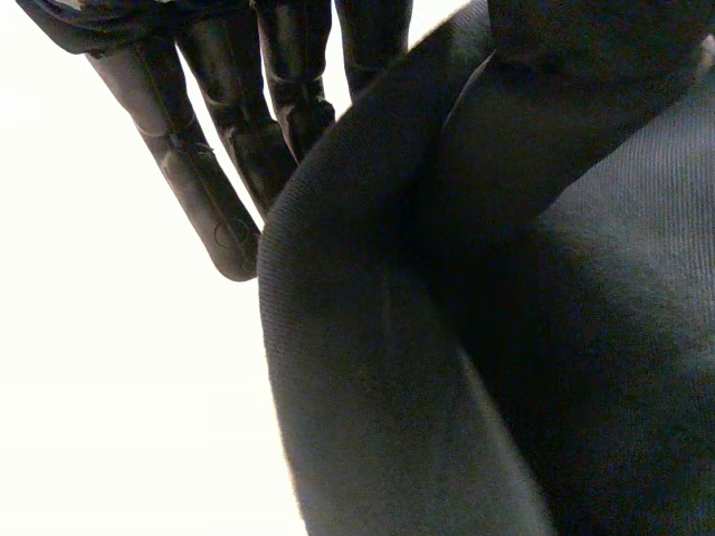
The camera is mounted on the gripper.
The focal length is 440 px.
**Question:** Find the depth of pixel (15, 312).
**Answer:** 59.8 cm

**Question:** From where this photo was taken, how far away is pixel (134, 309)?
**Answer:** 65.5 cm

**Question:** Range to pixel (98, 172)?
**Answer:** 64.1 cm

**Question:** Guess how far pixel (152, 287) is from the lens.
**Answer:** 66.5 cm

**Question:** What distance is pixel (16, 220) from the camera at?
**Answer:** 60.1 cm

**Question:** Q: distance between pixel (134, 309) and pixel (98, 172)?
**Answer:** 20.9 cm

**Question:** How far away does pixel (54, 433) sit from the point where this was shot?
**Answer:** 61.1 cm

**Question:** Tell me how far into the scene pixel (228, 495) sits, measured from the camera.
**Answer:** 69.8 cm

